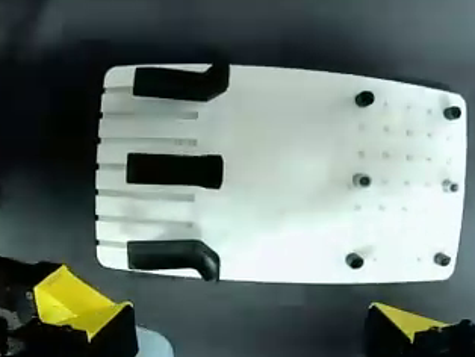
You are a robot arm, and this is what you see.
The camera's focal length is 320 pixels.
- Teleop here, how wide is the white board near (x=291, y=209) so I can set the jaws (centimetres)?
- 15.9 cm
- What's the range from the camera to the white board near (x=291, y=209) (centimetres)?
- 23.0 cm
